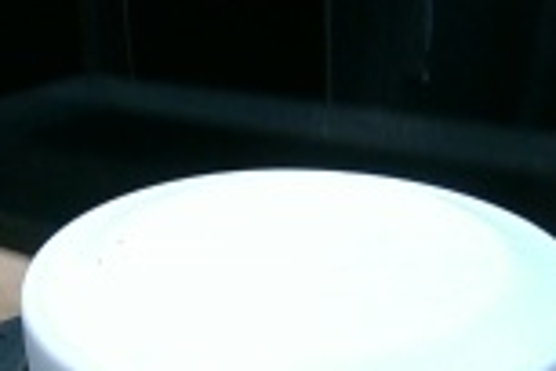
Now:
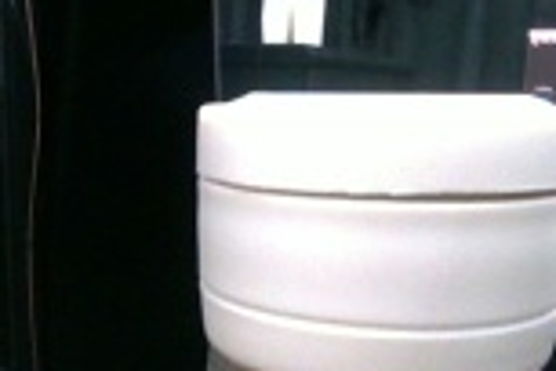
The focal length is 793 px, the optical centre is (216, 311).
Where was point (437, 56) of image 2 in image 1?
out of view
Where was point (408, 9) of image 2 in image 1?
out of view
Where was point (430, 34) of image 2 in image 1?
out of view
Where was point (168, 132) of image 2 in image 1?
out of view
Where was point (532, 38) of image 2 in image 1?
out of view
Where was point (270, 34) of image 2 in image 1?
out of view
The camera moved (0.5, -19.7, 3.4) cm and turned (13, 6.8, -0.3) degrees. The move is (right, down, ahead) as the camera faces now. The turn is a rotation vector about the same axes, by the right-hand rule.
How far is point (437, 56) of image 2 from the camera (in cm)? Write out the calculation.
Match in image 1: out of view, so can't triangulate
Depth by eye ≈ 184.4 cm
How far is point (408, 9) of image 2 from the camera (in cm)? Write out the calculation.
Match in image 1: out of view, so can't triangulate
Depth by eye ≈ 186.5 cm
